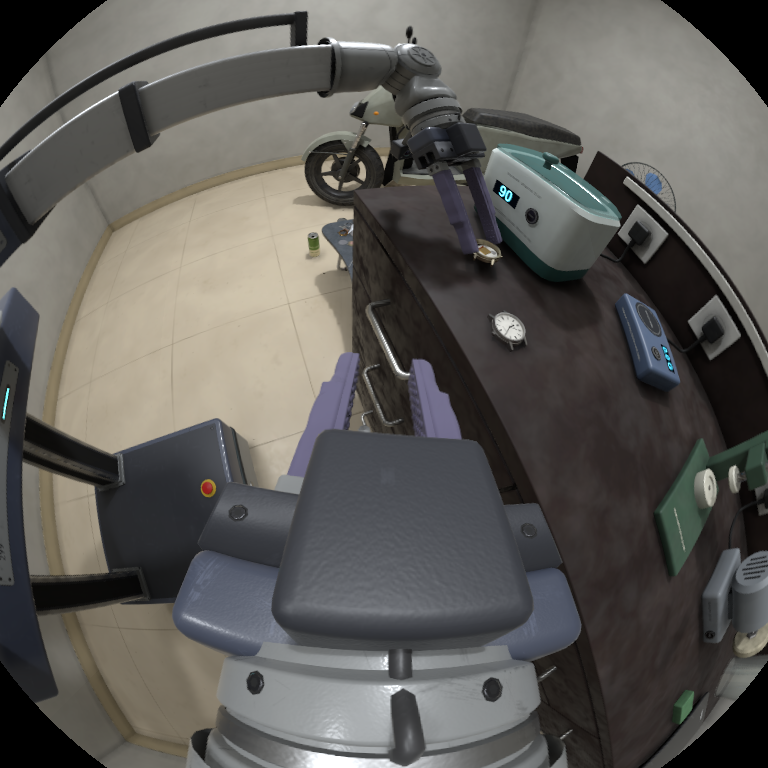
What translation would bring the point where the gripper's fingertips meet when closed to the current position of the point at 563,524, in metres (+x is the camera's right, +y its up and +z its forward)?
(0.153, -0.129, 0.021)

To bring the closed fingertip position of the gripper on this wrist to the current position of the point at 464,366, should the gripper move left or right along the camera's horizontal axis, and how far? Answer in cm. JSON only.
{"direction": "right", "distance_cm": 7.5}

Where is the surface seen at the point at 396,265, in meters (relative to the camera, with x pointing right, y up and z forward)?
(0.015, 0.146, 0.332)

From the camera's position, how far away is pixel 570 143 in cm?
114.1

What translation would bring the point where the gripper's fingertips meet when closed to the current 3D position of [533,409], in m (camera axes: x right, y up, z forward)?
(0.136, -0.032, 0.067)

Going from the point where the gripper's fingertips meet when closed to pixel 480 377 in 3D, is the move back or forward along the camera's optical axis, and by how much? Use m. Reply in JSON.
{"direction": "forward", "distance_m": 0.076}

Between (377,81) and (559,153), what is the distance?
199.2 centimetres

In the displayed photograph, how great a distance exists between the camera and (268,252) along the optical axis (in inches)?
54.10

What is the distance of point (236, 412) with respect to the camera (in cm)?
97.4

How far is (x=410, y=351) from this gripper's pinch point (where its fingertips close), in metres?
0.219

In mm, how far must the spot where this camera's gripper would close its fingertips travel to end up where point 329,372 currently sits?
939

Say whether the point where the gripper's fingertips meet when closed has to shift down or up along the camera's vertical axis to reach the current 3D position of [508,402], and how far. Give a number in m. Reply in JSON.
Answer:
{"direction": "down", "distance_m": 0.025}

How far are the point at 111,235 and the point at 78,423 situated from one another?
1.957 metres

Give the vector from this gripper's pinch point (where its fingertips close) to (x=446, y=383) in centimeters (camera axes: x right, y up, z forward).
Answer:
(6.8, -0.8, 14.0)

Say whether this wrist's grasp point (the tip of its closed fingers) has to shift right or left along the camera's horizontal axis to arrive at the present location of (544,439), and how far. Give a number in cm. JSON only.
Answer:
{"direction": "right", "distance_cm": 14.3}

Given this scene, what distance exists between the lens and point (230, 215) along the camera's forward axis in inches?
61.07

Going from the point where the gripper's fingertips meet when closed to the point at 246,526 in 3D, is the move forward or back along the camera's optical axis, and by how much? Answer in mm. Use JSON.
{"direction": "back", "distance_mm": 118}

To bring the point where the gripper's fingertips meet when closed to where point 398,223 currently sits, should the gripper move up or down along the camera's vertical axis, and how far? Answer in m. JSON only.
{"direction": "up", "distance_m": 0.206}

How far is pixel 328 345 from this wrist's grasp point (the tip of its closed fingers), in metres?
1.005

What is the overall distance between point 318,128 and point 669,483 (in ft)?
9.559
